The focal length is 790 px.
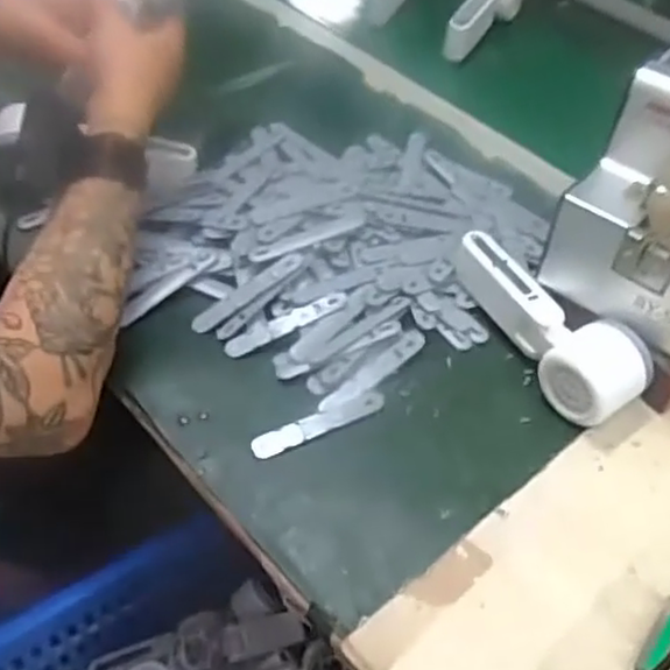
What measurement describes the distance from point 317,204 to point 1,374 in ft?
0.916

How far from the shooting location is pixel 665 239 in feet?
1.566

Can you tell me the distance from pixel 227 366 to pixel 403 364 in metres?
0.123

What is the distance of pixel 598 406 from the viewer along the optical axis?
0.495 m

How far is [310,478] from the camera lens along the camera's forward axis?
0.498m

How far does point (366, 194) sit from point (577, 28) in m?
0.462

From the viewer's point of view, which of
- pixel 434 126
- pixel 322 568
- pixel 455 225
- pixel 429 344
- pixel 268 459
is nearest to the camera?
pixel 322 568

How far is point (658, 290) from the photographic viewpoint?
494 millimetres

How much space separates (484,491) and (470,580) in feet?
0.204

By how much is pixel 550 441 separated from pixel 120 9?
453mm

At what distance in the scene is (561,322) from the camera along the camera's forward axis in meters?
0.535

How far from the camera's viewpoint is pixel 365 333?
558 mm

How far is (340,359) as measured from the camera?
548 mm

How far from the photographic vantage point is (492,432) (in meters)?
0.524

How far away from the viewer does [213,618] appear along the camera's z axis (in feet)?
3.001

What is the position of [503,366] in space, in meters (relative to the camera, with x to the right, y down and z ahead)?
(0.121, 0.023, 0.563)

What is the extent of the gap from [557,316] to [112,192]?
31.8 centimetres

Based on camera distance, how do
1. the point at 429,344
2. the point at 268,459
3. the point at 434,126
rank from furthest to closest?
1. the point at 434,126
2. the point at 429,344
3. the point at 268,459

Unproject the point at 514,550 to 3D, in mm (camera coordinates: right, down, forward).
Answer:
(107, 129, 467)

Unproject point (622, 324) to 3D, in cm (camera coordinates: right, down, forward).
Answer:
(19.2, -0.7, 52.4)

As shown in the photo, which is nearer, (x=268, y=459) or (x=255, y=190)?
(x=268, y=459)

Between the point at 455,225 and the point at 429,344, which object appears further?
the point at 455,225

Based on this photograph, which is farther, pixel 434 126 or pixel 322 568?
pixel 434 126
